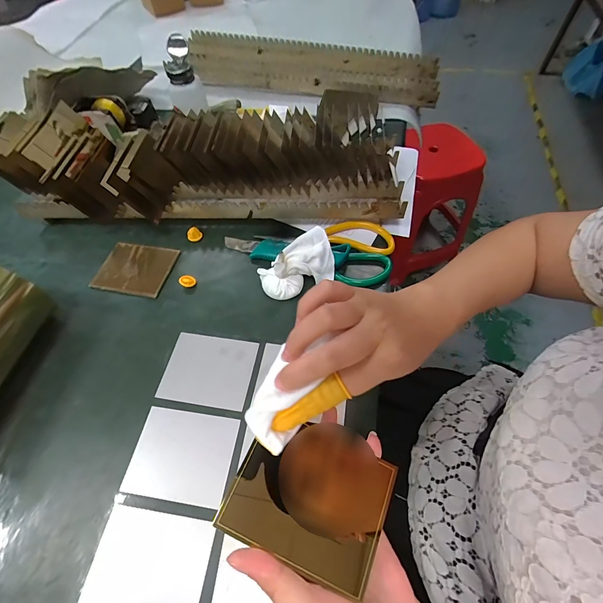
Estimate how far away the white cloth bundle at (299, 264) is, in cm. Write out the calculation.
Edges: (260, 282), (331, 250)
Physical span ~ 9.9 cm
Span in the image = sqrt((331 - 260)**2 + (282 - 250)**2) = 78 px
Focal length ~ 320 px
Depth = focal length * physical span / span in the image = 320 * 9.9 / 78 = 40.6 cm
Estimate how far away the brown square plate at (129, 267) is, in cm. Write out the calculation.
Edges: (89, 286), (179, 251)
Physical span ~ 13.5 cm
Span in the image = sqrt((179 - 89)**2 + (286 - 251)**2) = 97 px
Depth = focal length * physical span / span in the image = 320 * 13.5 / 97 = 44.5 cm
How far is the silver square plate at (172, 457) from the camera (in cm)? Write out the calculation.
Edges: (135, 447), (230, 465)
Physical span ~ 9.6 cm
Span in the image = sqrt((230 - 135)**2 + (465 - 447)**2) = 97 px
Depth = focal length * physical span / span in the image = 320 * 9.6 / 97 = 31.7 cm
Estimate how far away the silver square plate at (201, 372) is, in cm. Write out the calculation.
Edges: (167, 363), (250, 378)
Physical span ~ 9.7 cm
Span in the image = sqrt((250 - 167)**2 + (378 - 363)**2) = 84 px
Depth = focal length * physical span / span in the image = 320 * 9.7 / 84 = 37.0 cm
